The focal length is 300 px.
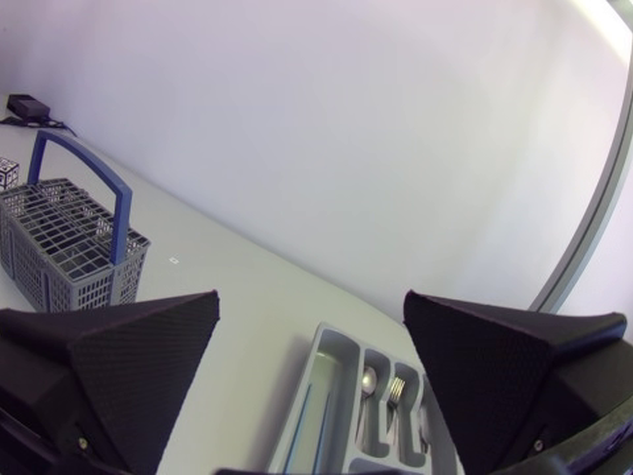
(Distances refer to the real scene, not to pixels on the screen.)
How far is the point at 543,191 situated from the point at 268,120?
815mm

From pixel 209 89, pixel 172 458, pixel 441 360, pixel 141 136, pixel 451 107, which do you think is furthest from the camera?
pixel 141 136

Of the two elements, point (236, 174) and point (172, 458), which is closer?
point (172, 458)

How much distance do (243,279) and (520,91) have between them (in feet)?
2.869

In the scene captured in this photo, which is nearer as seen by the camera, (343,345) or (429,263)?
(343,345)

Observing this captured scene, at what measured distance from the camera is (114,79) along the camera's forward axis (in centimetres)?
72.3

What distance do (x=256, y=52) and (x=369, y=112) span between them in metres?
0.345

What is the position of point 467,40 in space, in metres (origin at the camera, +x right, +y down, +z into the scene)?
(0.408, -0.521, 0.599)

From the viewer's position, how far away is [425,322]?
82 mm

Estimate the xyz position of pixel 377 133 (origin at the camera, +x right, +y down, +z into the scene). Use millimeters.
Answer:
(154, -258, 709)

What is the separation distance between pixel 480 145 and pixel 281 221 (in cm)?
57.6

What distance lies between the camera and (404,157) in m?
0.718

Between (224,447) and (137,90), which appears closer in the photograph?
(224,447)

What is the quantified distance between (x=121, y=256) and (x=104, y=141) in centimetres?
77.7

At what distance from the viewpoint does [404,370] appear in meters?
0.505

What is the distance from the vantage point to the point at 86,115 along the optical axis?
2.513ft

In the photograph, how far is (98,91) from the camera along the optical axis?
0.738m

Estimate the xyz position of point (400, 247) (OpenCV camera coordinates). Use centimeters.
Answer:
(22.6, 2.8, 78.8)

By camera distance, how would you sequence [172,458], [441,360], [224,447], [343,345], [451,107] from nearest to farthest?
1. [441,360]
2. [172,458]
3. [224,447]
4. [343,345]
5. [451,107]

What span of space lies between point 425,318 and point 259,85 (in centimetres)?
77.0

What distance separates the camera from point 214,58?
2.256 feet

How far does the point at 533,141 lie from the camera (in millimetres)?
655

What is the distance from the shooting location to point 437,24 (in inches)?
23.54
